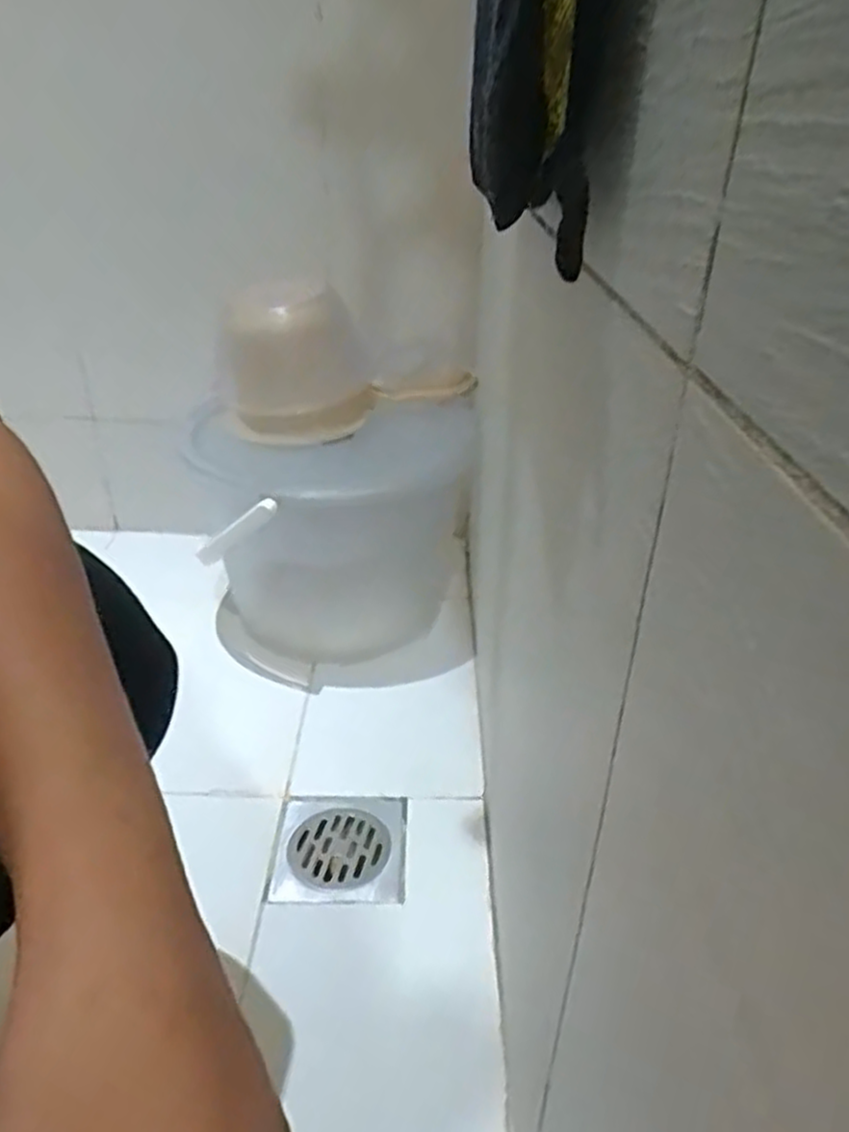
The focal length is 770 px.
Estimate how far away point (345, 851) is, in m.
0.604
